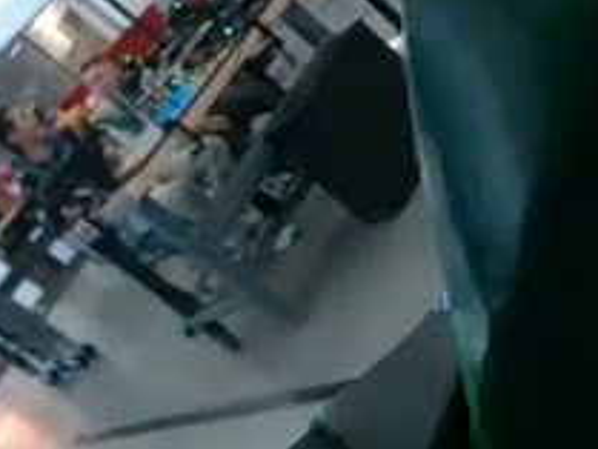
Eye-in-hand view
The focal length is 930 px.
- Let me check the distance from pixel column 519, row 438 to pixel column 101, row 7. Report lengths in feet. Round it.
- Straight line: 17 feet.
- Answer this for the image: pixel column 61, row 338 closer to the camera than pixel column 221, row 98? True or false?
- False
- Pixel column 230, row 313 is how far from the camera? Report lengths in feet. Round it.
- 15 feet or so.
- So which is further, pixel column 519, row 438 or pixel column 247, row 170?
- Pixel column 247, row 170 lies farther out.
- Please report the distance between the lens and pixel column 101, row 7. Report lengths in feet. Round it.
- About 16 feet.
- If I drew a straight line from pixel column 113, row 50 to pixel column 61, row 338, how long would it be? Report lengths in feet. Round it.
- 5 feet or so.
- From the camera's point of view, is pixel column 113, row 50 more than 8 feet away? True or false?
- True
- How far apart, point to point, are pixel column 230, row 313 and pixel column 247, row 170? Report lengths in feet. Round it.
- Approximately 3 feet.
